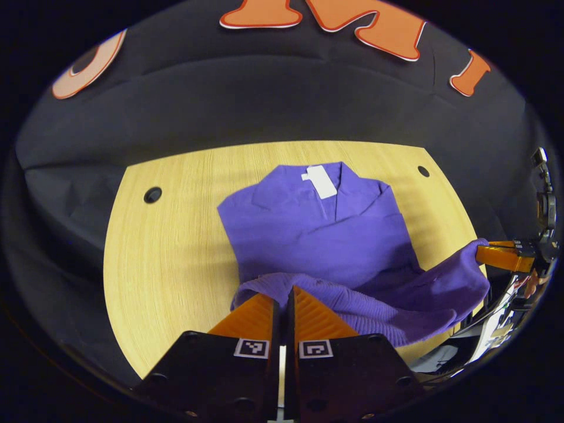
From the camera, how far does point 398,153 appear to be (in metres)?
0.579

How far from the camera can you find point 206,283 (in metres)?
0.326

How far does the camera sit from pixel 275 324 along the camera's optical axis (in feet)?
0.292

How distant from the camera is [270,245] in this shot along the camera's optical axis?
378mm

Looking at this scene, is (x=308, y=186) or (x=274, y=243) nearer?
(x=274, y=243)

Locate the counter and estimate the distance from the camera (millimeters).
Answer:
(170, 235), 373 millimeters

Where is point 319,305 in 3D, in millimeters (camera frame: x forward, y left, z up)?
(112, -26, -73)

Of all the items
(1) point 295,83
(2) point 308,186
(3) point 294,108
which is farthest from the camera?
(2) point 308,186

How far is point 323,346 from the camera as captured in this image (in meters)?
0.062

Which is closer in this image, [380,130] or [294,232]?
[294,232]

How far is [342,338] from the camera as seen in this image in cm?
6.7

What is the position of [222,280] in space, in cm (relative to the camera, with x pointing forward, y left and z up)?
(33.3, 11.6, -15.3)

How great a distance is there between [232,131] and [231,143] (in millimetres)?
52

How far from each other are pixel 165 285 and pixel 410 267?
0.552 m

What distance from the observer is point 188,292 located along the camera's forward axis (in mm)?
310

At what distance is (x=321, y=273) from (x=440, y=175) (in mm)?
691

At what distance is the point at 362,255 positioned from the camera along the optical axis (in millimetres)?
367

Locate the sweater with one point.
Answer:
[317,235]

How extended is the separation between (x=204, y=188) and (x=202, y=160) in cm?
11.8
